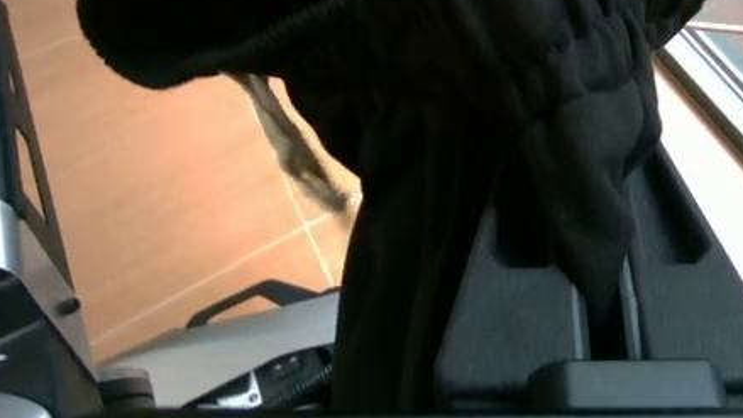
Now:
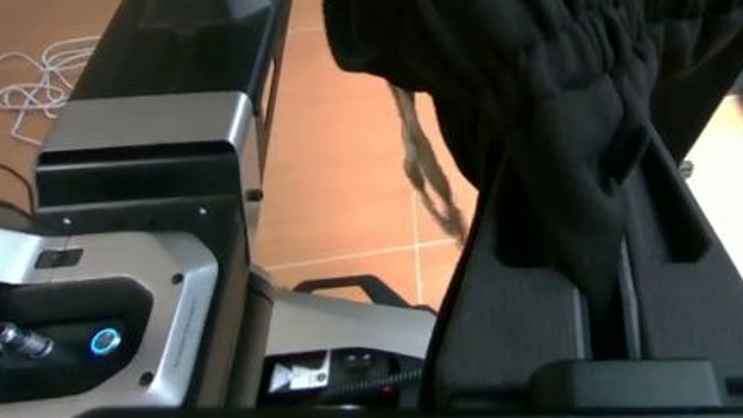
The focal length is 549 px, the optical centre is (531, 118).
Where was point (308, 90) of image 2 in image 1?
[113, 104]
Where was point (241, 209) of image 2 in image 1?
[53, 332]
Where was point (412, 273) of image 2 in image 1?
[311, 255]
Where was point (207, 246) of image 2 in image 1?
[23, 397]
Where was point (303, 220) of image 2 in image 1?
[168, 247]
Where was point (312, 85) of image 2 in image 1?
[114, 97]
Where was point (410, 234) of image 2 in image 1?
[294, 217]
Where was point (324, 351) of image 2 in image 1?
[246, 373]
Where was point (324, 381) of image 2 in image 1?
[257, 400]
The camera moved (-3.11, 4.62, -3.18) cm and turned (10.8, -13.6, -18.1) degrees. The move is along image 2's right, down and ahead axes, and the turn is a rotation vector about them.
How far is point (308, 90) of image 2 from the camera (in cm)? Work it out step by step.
Same point in image 1: (113, 104)
Lens distortion: too large to triangulate
Estimated depth ≈ 151.6 cm
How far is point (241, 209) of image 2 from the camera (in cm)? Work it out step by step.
Same point in image 1: (53, 332)
Lens distortion: too large to triangulate
Estimated depth ≈ 41.2 cm
